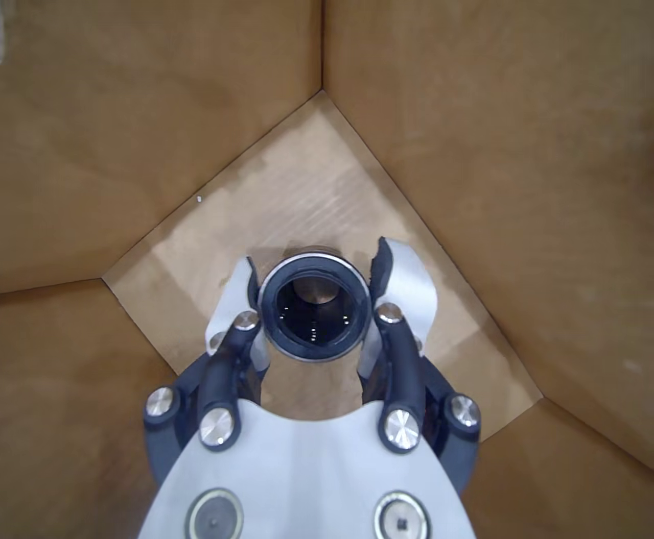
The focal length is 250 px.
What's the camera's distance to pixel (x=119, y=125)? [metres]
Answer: 0.087
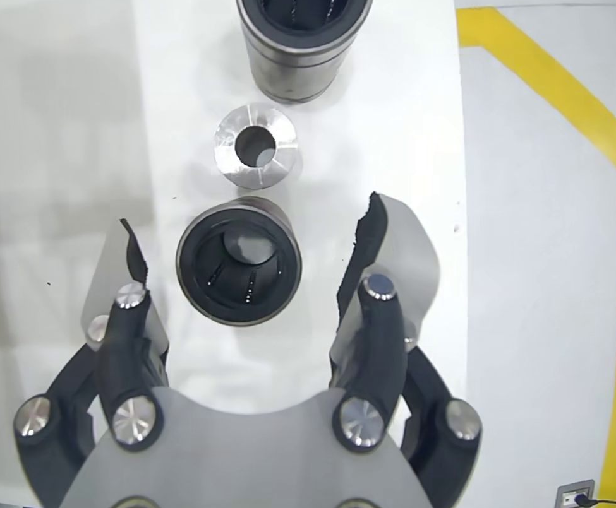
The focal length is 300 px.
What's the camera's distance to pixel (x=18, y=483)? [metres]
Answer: 0.215
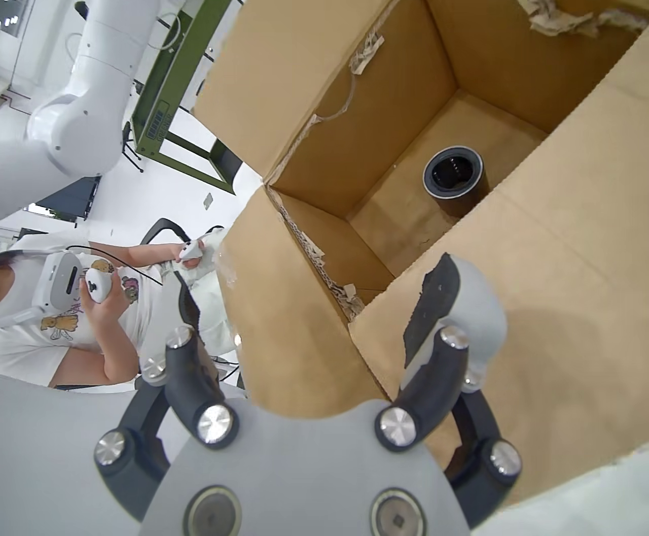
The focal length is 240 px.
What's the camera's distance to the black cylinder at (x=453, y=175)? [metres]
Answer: 0.229
